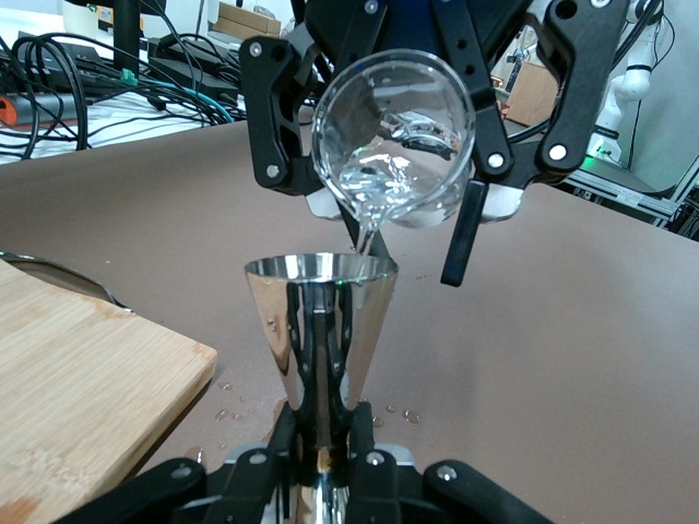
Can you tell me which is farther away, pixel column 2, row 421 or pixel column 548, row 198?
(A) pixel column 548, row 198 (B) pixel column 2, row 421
(A) pixel column 548, row 198
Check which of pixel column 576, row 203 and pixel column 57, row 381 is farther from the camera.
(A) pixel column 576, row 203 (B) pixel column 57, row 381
(A) pixel column 576, row 203
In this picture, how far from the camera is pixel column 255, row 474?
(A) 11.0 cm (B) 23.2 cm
(A) 11.0 cm
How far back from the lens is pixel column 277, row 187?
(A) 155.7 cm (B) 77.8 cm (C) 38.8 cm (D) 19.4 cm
(D) 19.4 cm
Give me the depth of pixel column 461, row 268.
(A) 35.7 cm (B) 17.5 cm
(B) 17.5 cm
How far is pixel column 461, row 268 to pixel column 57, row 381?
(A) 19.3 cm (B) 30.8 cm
(A) 19.3 cm
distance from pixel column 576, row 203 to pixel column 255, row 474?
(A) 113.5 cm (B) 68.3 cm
(A) 113.5 cm
